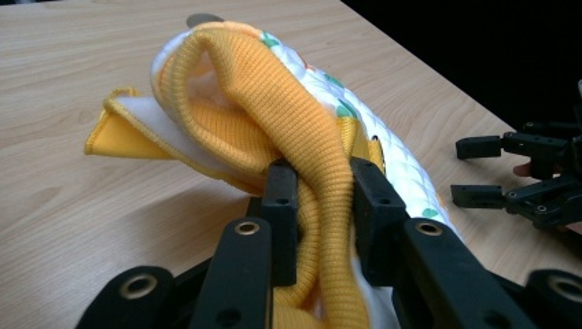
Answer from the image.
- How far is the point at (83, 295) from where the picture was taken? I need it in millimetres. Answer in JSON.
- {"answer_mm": 170}
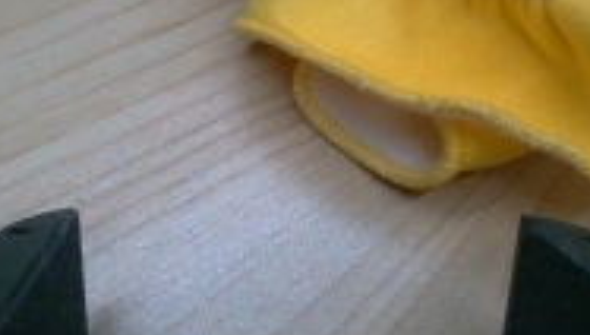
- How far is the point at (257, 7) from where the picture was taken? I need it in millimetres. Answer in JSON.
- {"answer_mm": 124}
